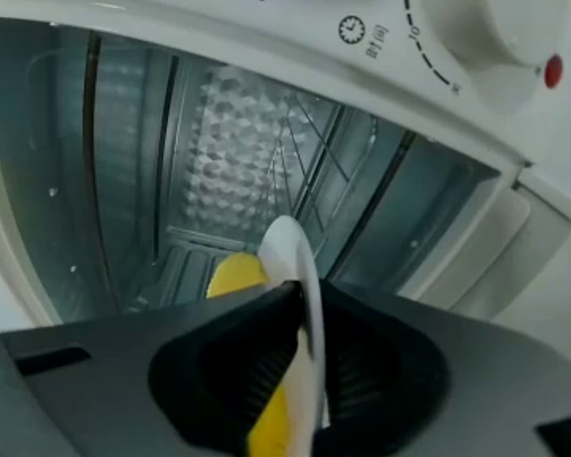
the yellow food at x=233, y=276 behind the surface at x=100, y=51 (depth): 0.082 meters
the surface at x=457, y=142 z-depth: 0.065 meters
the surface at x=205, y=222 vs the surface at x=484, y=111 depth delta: 0.335 meters
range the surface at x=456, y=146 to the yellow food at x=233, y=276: 0.147 meters
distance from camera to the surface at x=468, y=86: 0.047 meters
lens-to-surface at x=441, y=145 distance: 0.068 meters
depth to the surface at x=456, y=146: 0.068 meters
